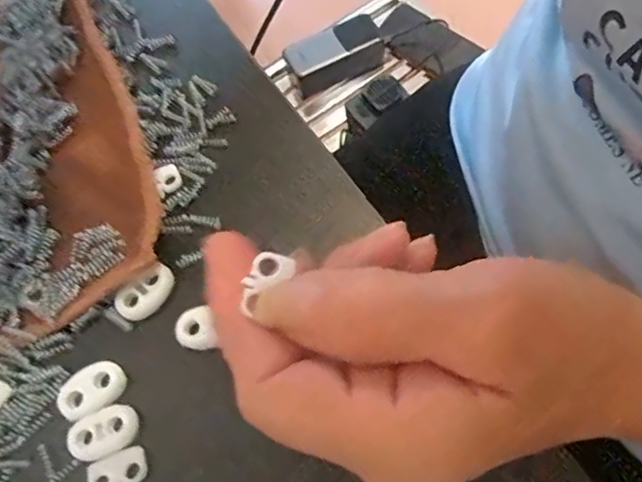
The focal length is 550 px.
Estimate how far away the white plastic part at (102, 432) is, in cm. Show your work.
Opposite edges: (67, 449), (138, 416)
Physical span: about 2.7 cm
Span in pixels = sqrt((138 - 67)^2 + (449 - 416)^2) = 78 px
Distance from the camera = focal length * physical span / span in pixels = 550 * 2.7 / 78 = 19.0 cm
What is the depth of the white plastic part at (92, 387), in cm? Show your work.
Opposite edges: (57, 406), (124, 372)
Physical span: about 2.6 cm
Span in pixels = sqrt((124 - 57)^2 + (406 - 372)^2) = 75 px
Distance from the camera = focal length * physical span / span in pixels = 550 * 2.6 / 75 = 19.1 cm
